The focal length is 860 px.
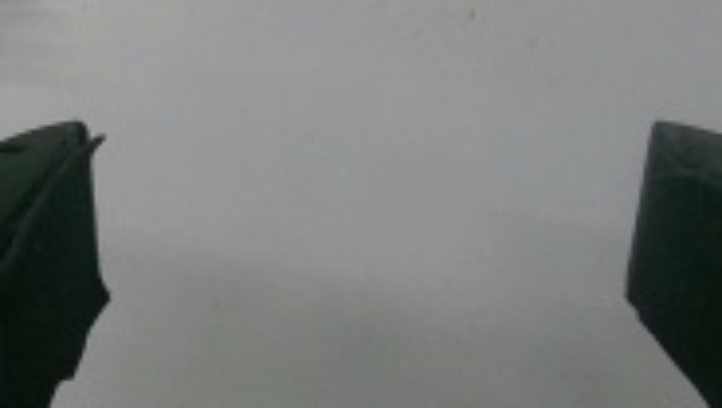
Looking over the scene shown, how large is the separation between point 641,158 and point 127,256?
90 mm

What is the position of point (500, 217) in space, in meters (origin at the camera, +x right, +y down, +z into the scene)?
(0.023, 0.002, 0.145)

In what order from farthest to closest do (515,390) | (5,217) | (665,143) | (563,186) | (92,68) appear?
(92,68) > (563,186) > (515,390) > (665,143) > (5,217)

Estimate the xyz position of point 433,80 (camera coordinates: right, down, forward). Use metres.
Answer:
(0.014, -0.024, 0.164)

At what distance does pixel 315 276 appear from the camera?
0.14 metres

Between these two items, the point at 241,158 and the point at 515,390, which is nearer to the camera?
the point at 515,390

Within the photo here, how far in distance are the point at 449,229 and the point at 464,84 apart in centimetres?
3.4

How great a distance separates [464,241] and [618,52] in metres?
0.05

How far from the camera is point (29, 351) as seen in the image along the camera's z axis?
0.08m

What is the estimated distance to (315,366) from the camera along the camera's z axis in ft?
0.43

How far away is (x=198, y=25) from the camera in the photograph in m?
0.18

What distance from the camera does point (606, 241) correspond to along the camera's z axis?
0.461ft

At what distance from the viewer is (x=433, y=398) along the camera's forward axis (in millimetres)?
127

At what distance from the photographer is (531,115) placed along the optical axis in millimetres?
157

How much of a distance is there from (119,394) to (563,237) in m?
0.07

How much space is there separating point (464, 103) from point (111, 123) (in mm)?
68

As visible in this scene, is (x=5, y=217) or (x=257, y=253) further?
(x=257, y=253)

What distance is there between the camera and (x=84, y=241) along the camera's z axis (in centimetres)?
9.2

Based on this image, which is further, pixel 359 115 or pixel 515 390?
pixel 359 115

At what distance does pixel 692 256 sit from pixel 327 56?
9.7 centimetres

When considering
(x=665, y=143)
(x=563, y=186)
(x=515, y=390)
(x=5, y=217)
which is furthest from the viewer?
(x=563, y=186)

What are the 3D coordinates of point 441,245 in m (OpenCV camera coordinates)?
(0.013, 0.007, 0.142)

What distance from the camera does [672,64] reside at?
162mm
